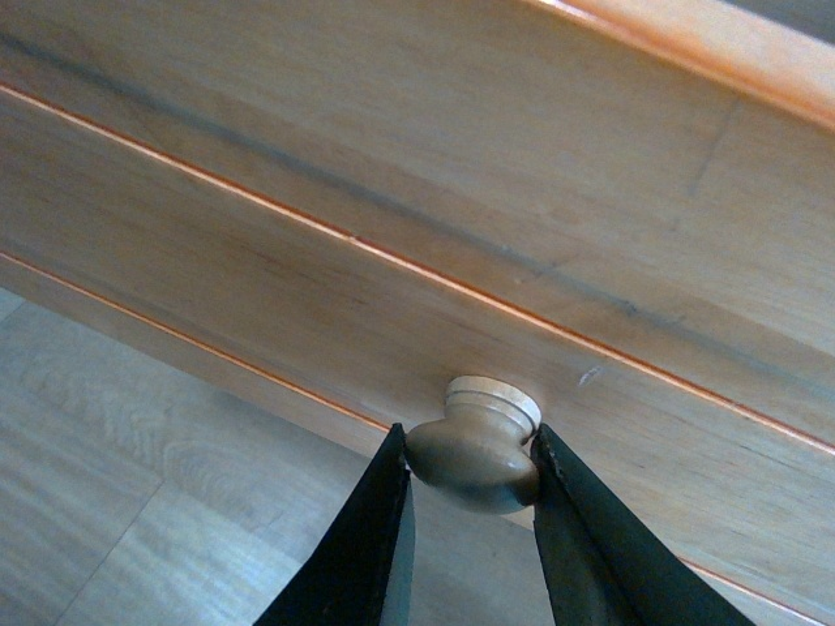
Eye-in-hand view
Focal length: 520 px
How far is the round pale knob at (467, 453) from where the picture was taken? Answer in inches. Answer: 3.2 in.
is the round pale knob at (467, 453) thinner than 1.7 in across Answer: Yes.
